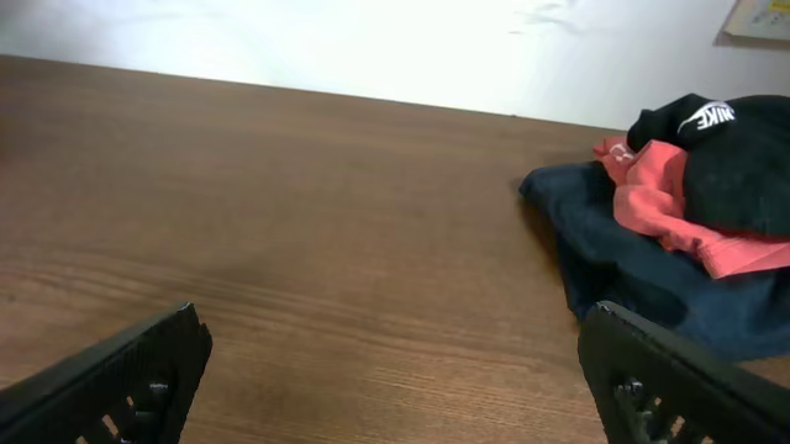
(1) How far apart sideways are the gripper tips and the small white logo @ (x=717, y=112), and in what direction? Roughly is fine.
Solution: right: 25 centimeters
(2) Fingertips: closer than 50 centimeters to the dark cloth @ (x=728, y=312)?
Solution: yes
(3) How much should the hand move in the plane at right angles to the fingers to point right at the black garment @ (x=731, y=133)? Roughly is fine.
Solution: right: 25 centimeters, up: 1 centimeter
(4) Is the black garment @ (x=731, y=133) beyond where the jaws end up after a 13 centimeters advance along their pointing direction?
Solution: yes
